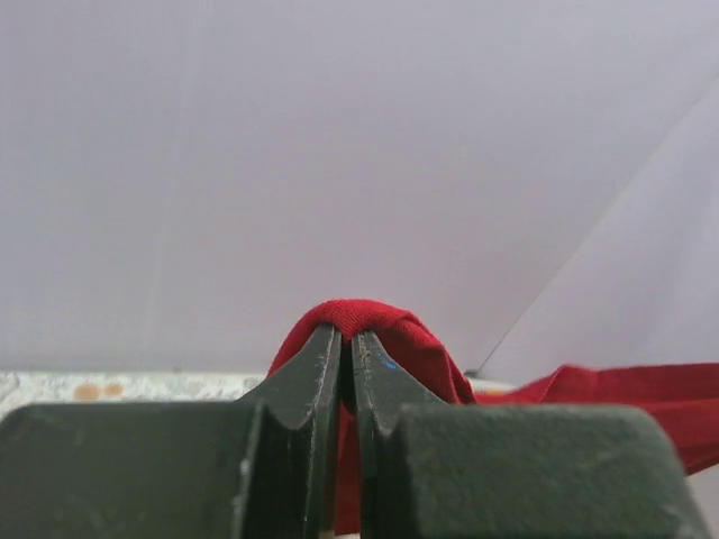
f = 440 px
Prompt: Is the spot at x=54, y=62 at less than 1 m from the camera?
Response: Yep.

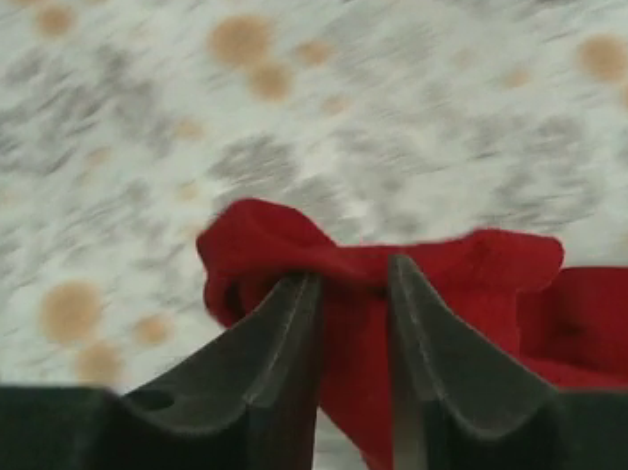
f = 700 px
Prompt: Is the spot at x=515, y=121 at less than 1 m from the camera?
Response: Yep.

